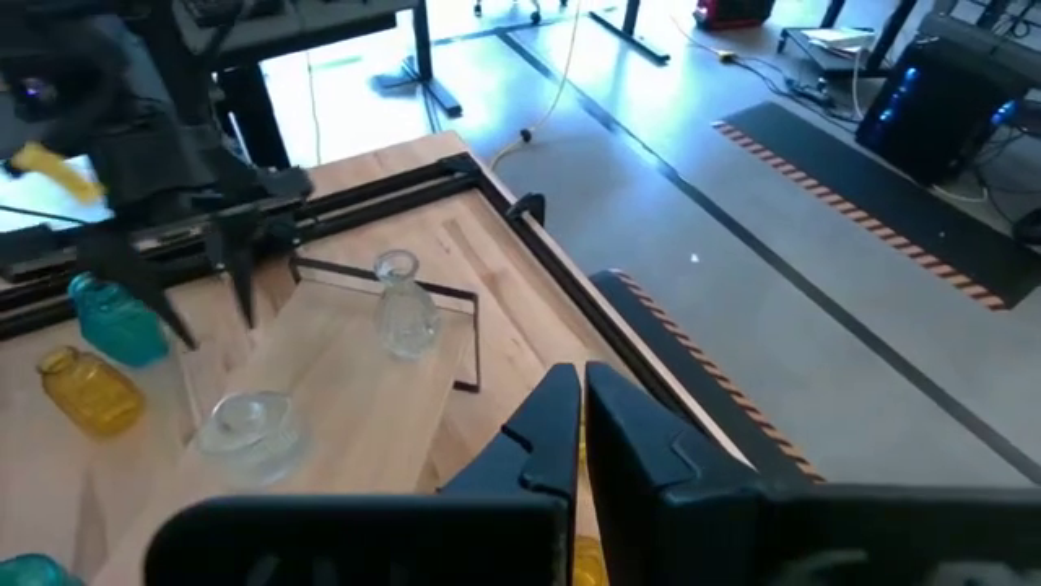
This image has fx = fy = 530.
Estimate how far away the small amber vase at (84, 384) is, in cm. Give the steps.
Real span ≈ 11.3 cm
Edge pixels: (52, 352), (127, 427)
Span in the image = √((127 - 52)² + (427 - 352)²) = 106 px
Depth = focal length × real span / span in the image = 530 × 11.3 / 106 = 56.5 cm
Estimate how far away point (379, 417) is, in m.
0.472
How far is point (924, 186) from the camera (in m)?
2.488
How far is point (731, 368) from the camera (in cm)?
174.1
